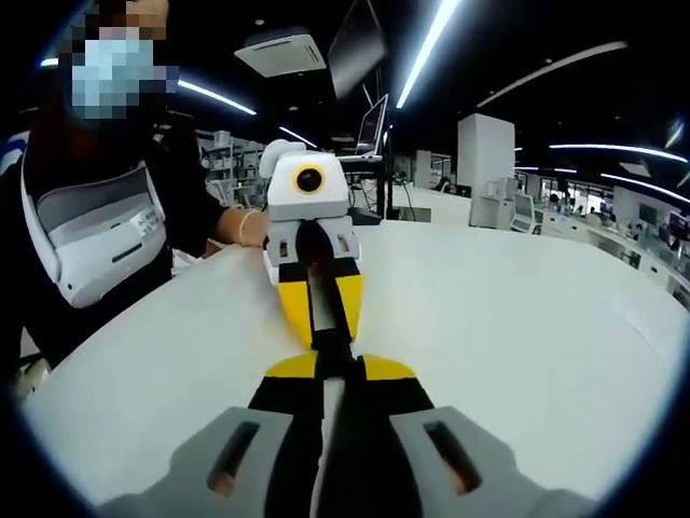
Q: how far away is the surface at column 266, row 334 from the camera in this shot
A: 153 mm
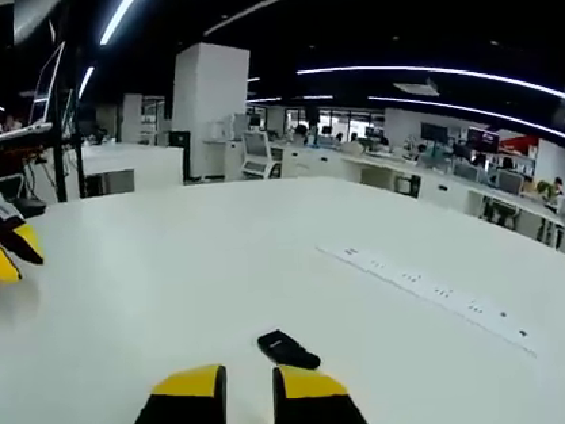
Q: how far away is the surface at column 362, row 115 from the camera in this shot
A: 5283 mm
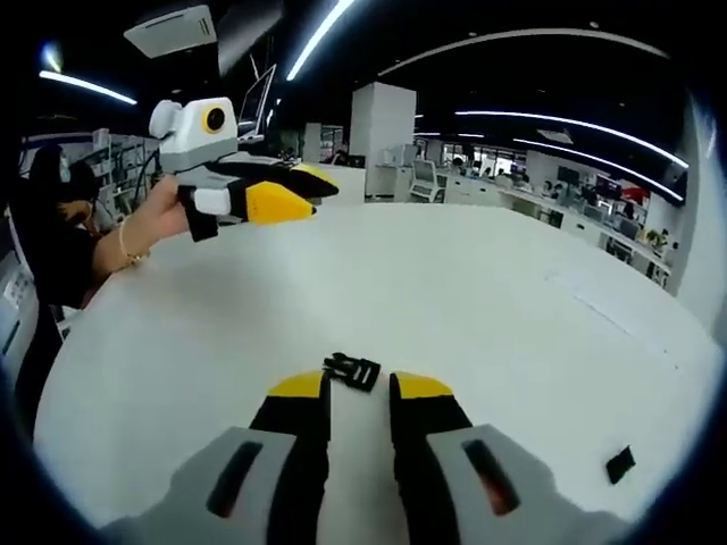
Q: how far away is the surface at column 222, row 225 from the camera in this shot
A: 391 mm
